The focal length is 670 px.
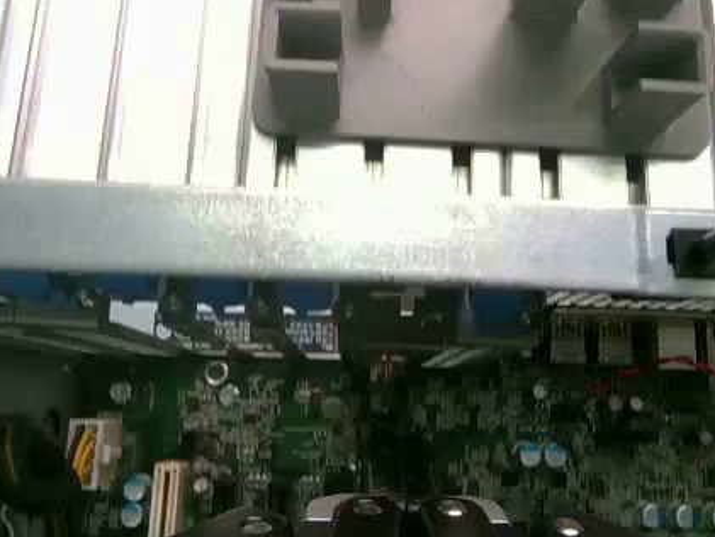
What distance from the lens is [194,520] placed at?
0.808 feet

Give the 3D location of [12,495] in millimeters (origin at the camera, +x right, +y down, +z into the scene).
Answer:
(-98, 64, 191)

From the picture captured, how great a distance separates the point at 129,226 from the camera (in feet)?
0.385

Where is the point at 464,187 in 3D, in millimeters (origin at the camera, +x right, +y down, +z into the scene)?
(48, -36, 300)

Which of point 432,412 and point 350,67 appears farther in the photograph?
point 350,67

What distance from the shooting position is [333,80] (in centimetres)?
26.9

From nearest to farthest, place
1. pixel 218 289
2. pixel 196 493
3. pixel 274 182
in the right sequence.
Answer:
pixel 218 289
pixel 196 493
pixel 274 182

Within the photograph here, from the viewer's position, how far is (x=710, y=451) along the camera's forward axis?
0.840 feet

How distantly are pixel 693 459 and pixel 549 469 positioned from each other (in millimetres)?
57

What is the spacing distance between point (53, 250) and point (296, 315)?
0.057 meters

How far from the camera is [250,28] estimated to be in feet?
1.021

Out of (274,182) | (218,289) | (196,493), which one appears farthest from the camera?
(274,182)

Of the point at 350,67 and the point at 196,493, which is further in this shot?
the point at 350,67

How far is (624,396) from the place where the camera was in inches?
10.12

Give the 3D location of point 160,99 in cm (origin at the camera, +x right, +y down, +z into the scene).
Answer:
(-9.0, -7.7, 30.3)

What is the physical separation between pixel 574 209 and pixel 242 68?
0.225 m

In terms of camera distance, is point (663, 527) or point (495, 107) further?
point (495, 107)

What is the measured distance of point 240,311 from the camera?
156 millimetres

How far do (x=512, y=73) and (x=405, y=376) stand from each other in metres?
0.149

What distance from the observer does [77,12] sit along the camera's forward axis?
1.022 ft

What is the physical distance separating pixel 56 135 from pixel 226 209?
0.714 feet

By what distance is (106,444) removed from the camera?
238 millimetres

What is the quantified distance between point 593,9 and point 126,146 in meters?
0.227
